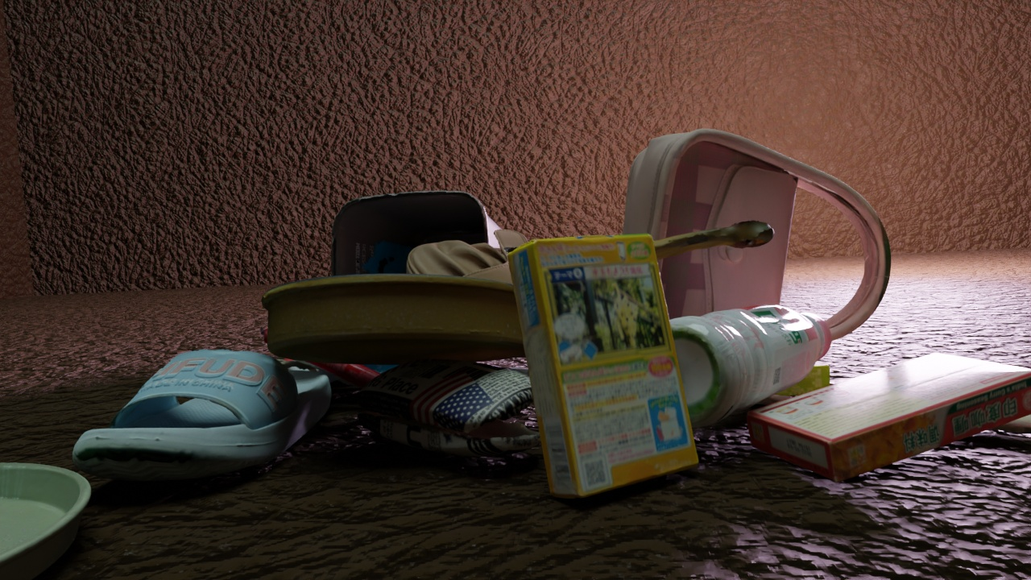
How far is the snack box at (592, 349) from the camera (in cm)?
42.0
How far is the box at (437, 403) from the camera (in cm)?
49.9
